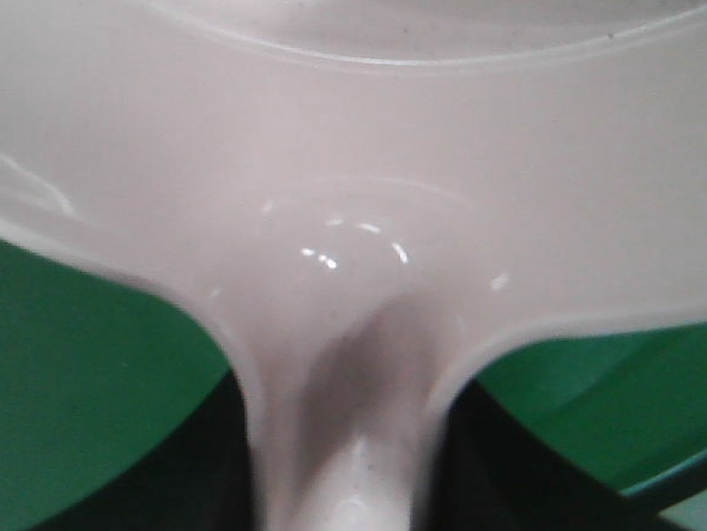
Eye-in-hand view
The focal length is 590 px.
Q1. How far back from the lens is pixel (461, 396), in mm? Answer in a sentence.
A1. The distance between the lens and pixel (461, 396) is 94 mm.

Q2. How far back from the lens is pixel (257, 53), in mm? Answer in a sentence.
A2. The distance between the lens and pixel (257, 53) is 123 mm.

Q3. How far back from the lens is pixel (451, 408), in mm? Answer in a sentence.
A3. The distance between the lens and pixel (451, 408) is 93 mm.

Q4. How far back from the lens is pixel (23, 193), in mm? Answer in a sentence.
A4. The distance between the lens and pixel (23, 193) is 106 mm.

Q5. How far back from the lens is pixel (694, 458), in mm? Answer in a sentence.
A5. The distance between the lens and pixel (694, 458) is 183 mm.

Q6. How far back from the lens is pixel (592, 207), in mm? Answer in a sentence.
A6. The distance between the lens and pixel (592, 207) is 108 mm.

